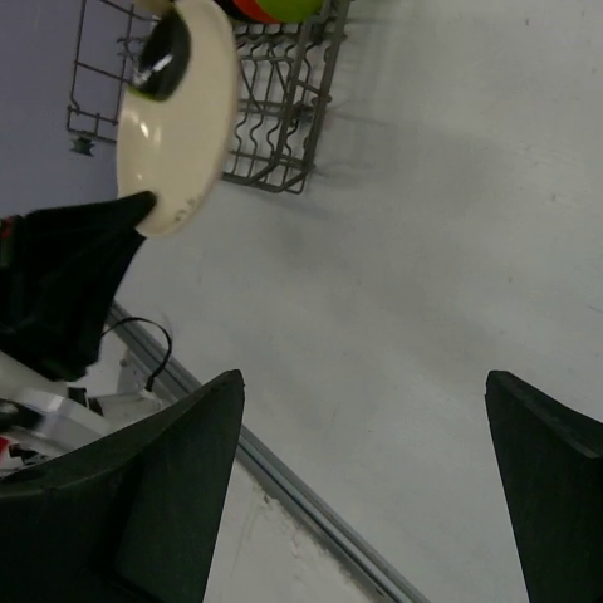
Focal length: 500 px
Input: Locate the cream plate at x=179, y=118 first; is the dish rack at x=274, y=113 on its left or right side in the image?
A. right
B. left
Output: A.
Input: If the gripper moves 14 inches forward, will its fingertips overshoot the cream plate at x=179, y=118?
A. No
B. Yes
Output: B.
